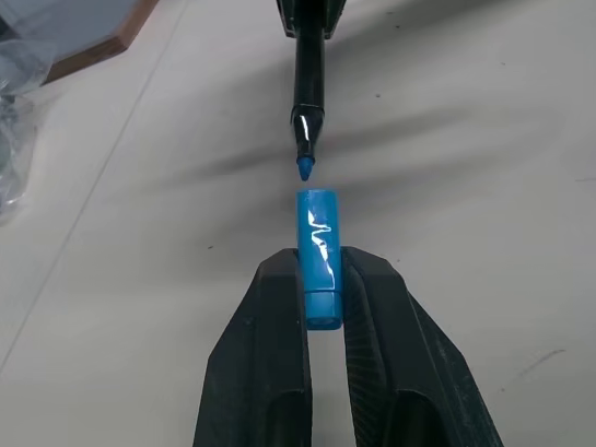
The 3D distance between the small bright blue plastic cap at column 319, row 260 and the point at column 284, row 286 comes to 0.7 inches.
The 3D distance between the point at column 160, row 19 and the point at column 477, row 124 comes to 16.9 inches.
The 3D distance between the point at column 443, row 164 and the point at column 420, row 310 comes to 4.8 inches.
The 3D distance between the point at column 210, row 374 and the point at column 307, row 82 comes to 3.8 inches.
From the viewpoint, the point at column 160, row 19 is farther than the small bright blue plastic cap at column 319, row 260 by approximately 15.5 inches.
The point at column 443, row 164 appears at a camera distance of 7.2 inches.
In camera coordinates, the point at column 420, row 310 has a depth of 2.9 inches.
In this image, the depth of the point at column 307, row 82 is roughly 5.3 inches.
